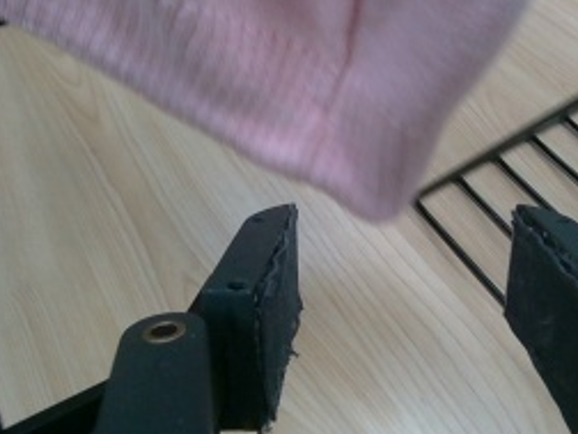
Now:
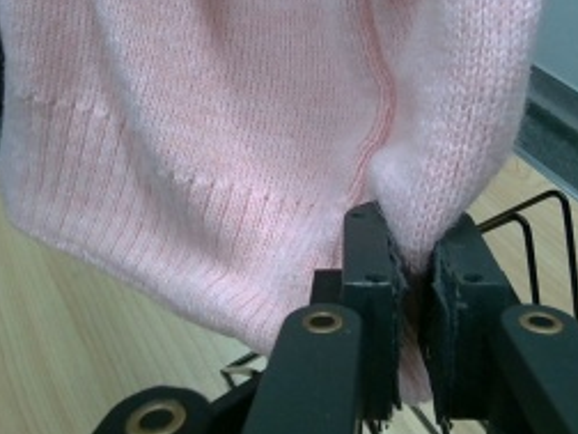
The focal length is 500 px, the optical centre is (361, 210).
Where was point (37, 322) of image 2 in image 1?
[178, 148]
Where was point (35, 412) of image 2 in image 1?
[197, 237]
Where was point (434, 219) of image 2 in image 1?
moved
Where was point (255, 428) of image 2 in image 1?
on the gripper
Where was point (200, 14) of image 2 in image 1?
out of view
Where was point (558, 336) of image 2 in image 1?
on the gripper
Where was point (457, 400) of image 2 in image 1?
on the gripper
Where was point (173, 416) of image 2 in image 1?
on the gripper
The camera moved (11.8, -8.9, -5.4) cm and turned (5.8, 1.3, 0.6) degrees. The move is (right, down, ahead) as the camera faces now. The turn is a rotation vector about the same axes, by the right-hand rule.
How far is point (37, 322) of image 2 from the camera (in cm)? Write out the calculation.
Match in image 1: (178, 148)
Lens distortion: small
Without the rotation = (178, 148) rotated by (-5.8, -1.3, -0.6) degrees = (166, 201)
Disparity in x = 166 - 37 = 129 px
Pixels from centre = 166 - 361 = -195 px
Depth = (focal length × move right - pixels from centre × move ahead) / disparity = (500 × 11.8 - (-195) × (-5.4)) / 129 = (5900 - 1053) / 129 = 4847 / 129 = 37.6 cm
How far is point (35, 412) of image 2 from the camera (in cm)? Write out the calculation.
Match in image 1: (197, 237)
Lens distortion: small
Without the rotation = (197, 237) rotated by (-5.8, -1.3, -0.6) degrees = (183, 290)
Disparity in x = 183 - 35 = 148 px
Pixels from centre = 183 - 361 = -178 px
Depth = (focal length × move right - pixels from centre × move ahead) / disparity = (500 × 11.8 - (-178) × (-5.4)) / 148 = (5900 - 961.2) / 148 = 4938.8 / 148 = 33.4 cm
